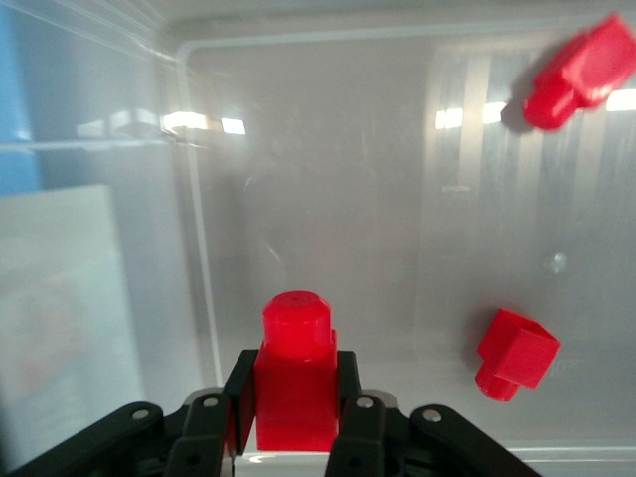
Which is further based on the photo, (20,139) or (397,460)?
(20,139)

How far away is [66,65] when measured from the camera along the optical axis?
242 millimetres

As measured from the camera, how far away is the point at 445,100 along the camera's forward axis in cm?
23.8

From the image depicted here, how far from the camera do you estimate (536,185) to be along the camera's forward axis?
0.814ft

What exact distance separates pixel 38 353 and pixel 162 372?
0.091 meters

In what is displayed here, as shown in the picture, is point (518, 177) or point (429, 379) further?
point (429, 379)

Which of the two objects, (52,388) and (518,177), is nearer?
(518,177)

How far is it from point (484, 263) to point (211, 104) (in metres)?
0.210

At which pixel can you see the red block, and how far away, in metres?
(295, 373), 0.138 metres

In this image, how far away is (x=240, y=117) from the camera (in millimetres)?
247

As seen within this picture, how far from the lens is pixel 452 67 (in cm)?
23.3

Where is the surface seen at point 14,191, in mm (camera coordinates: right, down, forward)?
(-196, -33, 244)

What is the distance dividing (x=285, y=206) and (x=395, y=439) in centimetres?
17.7

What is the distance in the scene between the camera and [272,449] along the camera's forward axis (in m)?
0.143

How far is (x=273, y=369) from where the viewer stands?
0.454 feet

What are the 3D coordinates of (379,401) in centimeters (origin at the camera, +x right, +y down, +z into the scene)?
(1.8, 4.9, 11.9)

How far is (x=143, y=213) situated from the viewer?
0.265 metres

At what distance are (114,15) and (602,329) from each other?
38.5 centimetres
